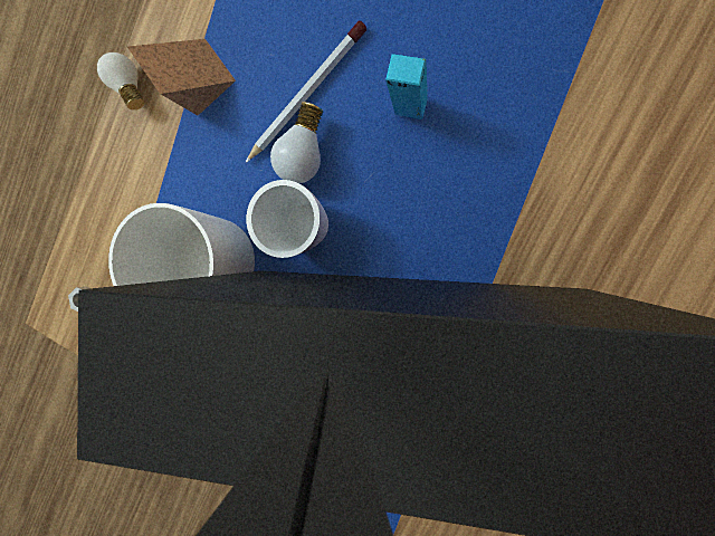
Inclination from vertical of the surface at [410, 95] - 0 deg
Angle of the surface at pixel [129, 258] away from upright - 3 deg
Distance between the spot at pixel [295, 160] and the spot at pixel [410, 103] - 85 millimetres
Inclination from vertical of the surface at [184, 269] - 89 deg
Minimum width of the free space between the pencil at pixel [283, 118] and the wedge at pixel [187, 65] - 49 millimetres
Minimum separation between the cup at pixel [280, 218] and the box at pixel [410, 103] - 79 millimetres
